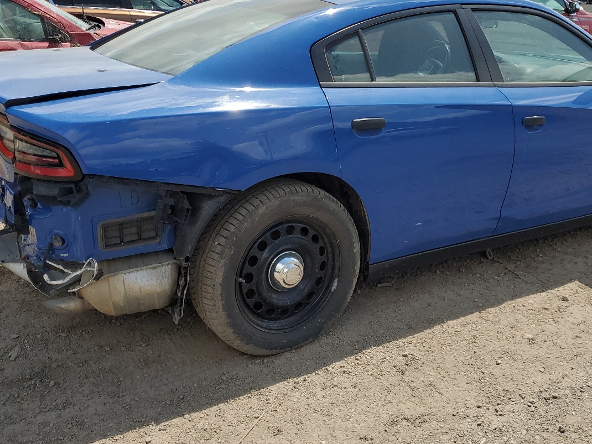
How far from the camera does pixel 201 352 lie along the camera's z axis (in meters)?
3.28

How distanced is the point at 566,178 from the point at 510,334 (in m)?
1.04

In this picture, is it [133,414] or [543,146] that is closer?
[133,414]

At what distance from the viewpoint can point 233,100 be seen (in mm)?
2873

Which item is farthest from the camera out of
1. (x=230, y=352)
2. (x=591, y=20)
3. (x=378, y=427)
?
(x=591, y=20)

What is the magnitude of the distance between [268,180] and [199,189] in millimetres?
340

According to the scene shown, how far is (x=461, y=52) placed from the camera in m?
3.55

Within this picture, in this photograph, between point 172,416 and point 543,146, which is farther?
point 543,146

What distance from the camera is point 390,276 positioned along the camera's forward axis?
4066mm

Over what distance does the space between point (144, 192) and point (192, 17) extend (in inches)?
56.5

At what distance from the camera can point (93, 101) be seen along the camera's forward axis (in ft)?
8.96

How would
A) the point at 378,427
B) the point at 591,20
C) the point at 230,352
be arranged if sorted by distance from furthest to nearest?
the point at 591,20 → the point at 230,352 → the point at 378,427

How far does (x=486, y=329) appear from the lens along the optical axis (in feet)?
11.3

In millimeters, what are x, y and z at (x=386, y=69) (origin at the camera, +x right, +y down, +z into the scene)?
(435, -735, 3300)

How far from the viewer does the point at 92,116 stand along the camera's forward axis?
2.62 m

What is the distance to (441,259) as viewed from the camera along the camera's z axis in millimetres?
3659

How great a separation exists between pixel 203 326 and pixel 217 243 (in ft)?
2.40

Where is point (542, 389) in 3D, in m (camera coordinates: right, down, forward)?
(1.06, 0.72, 2.99)

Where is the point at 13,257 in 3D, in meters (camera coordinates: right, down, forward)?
(-1.19, 0.15, 3.03)

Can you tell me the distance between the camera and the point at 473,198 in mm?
3563

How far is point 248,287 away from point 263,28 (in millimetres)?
1197

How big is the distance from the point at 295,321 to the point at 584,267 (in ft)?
6.43

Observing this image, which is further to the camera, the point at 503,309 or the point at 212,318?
the point at 503,309
